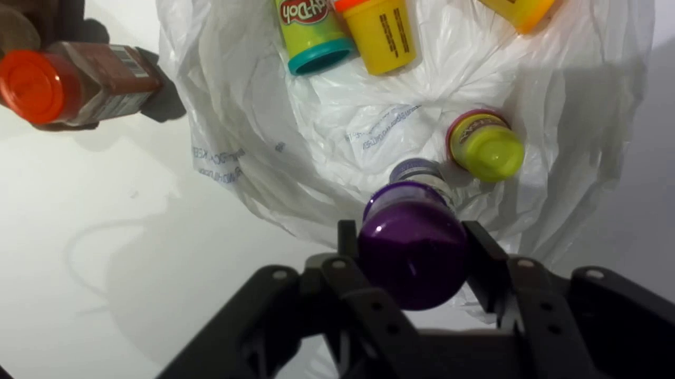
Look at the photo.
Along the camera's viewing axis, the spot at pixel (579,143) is 27.6 centimetres out.
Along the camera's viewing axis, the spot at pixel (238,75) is 29.8 centimetres out.
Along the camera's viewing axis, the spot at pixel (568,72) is 27.5 centimetres out.
